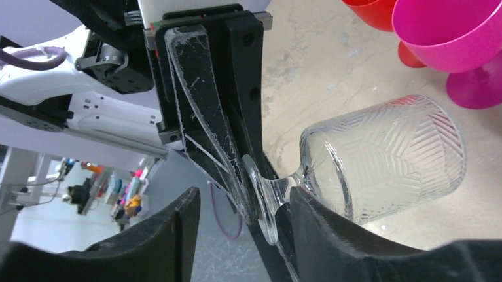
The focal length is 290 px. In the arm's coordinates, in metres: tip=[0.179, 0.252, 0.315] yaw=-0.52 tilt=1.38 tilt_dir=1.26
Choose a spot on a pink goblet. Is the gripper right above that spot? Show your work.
Pink goblet: at (484, 82)
Going straight down, the gripper lands at: (279, 199)
Error right in the picture ~ 0.095 m
Error up in the picture ~ 0.170 m
Picture right, in the arm's axes = (cos(yaw), sin(yaw)) = (cos(-0.52), sin(-0.52)) = (0.868, -0.497)
Picture up, in the arm's axes = (-sin(yaw), cos(yaw)) = (0.497, 0.868)
Move = error right * picture right + error up * picture up = 0.095 * (0.868, -0.497) + 0.170 * (0.497, 0.868) = (0.167, 0.100) m
Goal = tip + move = (0.179, 0.252) + (0.167, 0.100) = (0.346, 0.352) m
Length of the move = sqrt(0.167**2 + 0.100**2) = 0.195 m
Lined up (within 0.02 m)? 0.195 >= 0.02, so no
